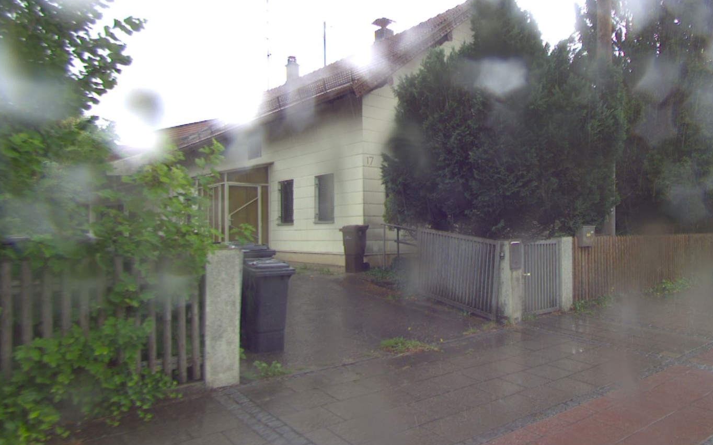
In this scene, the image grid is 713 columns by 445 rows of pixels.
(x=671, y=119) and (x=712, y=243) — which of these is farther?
(x=671, y=119)

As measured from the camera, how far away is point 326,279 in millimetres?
9538

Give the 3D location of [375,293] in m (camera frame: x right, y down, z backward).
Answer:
(0.32, 1.12, -8.59)

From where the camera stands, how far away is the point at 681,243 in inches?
387

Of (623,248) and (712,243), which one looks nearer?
(623,248)

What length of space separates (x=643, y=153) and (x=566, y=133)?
7.24m

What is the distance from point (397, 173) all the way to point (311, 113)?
5.11 metres

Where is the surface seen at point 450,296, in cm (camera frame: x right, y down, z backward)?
(140, 105, -760)

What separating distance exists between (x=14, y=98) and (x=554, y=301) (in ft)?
21.8

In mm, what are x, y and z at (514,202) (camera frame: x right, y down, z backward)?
(2369, -280, -7601)

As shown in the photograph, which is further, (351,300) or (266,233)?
(266,233)

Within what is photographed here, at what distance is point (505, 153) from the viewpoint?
7.24 metres

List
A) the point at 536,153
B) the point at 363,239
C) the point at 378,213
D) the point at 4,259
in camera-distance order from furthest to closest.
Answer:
1. the point at 378,213
2. the point at 363,239
3. the point at 536,153
4. the point at 4,259

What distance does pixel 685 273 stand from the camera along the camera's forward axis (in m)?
9.91

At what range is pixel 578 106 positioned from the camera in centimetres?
727

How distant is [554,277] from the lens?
24.1ft

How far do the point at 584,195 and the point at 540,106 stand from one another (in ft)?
5.58

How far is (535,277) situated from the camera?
7075 mm

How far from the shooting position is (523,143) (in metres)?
7.23

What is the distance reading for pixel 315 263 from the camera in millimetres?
11443

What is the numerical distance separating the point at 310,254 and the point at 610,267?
7.30 m

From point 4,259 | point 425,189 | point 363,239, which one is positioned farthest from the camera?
point 363,239

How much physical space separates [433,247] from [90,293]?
515cm
